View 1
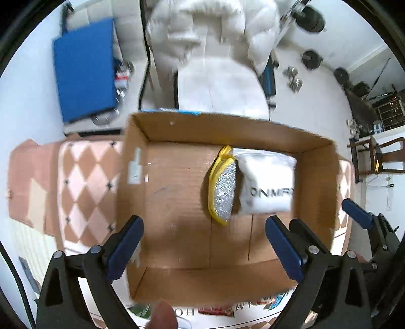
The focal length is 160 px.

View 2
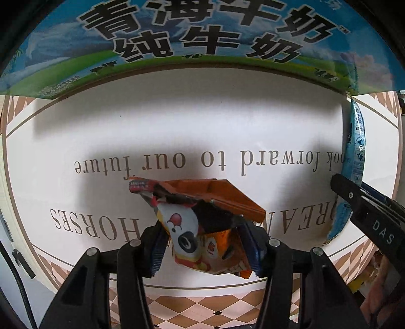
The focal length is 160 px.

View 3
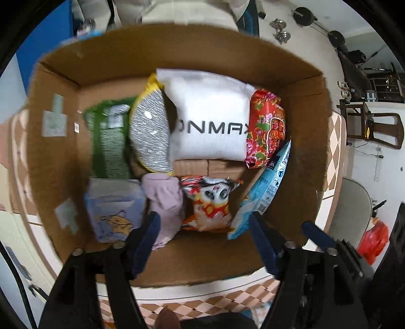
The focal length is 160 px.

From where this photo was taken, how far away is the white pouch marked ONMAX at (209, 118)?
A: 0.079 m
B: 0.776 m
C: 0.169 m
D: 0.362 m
C
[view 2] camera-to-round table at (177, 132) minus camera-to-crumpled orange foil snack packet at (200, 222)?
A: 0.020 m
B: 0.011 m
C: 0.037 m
C
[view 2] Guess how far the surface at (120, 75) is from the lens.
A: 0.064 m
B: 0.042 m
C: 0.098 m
C
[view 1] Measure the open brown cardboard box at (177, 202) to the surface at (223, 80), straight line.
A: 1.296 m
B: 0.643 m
B
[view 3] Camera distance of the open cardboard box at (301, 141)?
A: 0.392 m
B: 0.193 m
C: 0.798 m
B
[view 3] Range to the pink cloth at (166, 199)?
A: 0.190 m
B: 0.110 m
A
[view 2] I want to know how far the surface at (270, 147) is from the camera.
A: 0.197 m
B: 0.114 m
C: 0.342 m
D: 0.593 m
B
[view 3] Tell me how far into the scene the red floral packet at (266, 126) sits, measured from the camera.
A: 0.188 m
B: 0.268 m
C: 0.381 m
A
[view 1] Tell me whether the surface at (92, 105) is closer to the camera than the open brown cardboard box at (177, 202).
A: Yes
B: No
B
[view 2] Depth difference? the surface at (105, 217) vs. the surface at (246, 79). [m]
0.021 m
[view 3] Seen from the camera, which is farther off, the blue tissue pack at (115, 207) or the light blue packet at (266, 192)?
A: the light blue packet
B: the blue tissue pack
A
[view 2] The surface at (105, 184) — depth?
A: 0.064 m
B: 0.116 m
B
